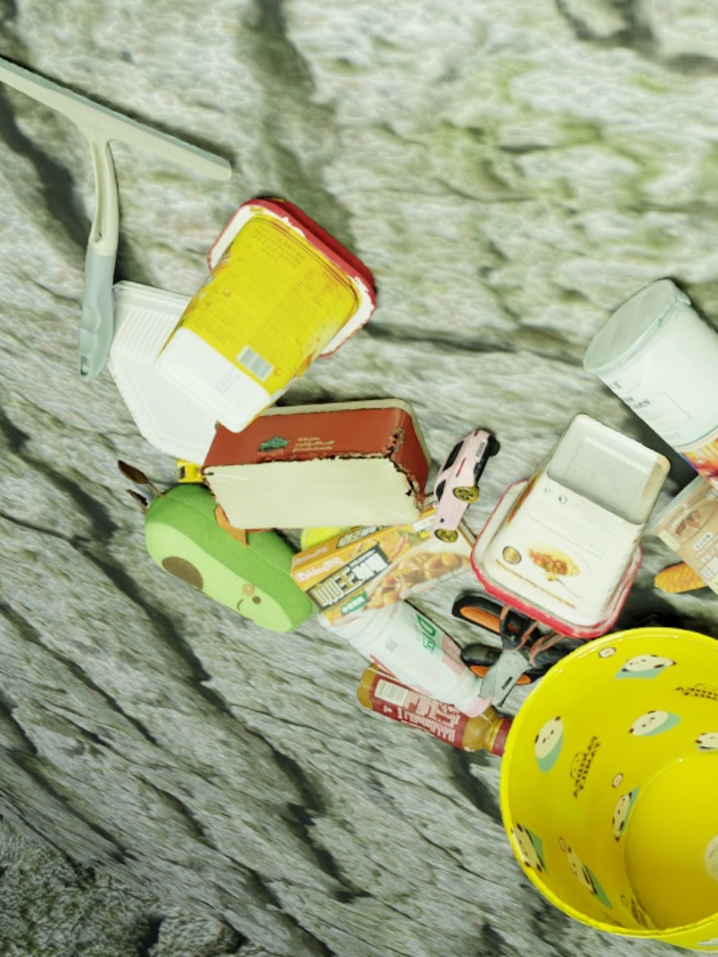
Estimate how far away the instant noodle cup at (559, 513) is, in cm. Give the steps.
Endpoints: (623, 434), (527, 615)
Physical size ≈ 14.7 cm
Size in pixels = √((623 − 527)² + (615 − 434)²) = 205 px
Focal length ≈ 1220 px
Distance from the camera = focal length × physical size / size in pixels = 1220 × 14.7 / 205 = 87.5 cm
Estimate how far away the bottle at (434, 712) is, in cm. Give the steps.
Endpoints: (358, 686), (505, 741)
Physical size ≈ 16.8 cm
Size in pixels = √((505 − 358)² + (741 − 686)²) = 157 px
Distance from the camera = focal length × physical size / size in pixels = 1220 × 16.8 / 157 = 130.5 cm
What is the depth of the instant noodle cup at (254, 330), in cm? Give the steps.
Endpoints: (326, 233), (191, 399)
Physical size ≈ 14.8 cm
Size in pixels = √((326 − 191)² + (399 − 233)²) = 214 px
Distance from the camera = focal length × physical size / size in pixels = 1220 × 14.8 / 214 = 84.4 cm
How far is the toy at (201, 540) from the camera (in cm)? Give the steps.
Endpoints: (128, 490), (313, 612)
Physical size ≈ 22.1 cm
Size in pixels = √((313 − 128)² + (612 − 490)²) = 222 px
Distance from the camera = focal length × physical size / size in pixels = 1220 × 22.1 / 222 = 121.5 cm
